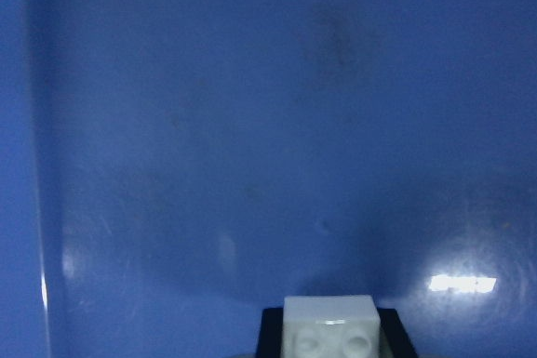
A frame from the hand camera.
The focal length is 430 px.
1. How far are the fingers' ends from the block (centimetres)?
1.6
